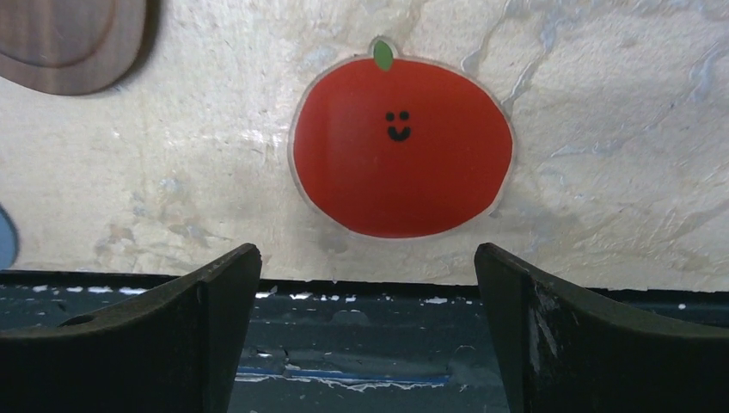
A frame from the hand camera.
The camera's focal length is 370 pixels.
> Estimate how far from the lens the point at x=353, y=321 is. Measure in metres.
It's roughly 0.198m from the lens.
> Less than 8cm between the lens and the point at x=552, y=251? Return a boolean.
false
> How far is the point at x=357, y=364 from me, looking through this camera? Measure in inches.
I'd say 8.5in.
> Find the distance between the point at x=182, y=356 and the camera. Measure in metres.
Maybe 0.088m.
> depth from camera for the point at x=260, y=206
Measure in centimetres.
The depth is 16.8cm.
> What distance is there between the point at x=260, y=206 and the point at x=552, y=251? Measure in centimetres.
Just about 13.3cm.
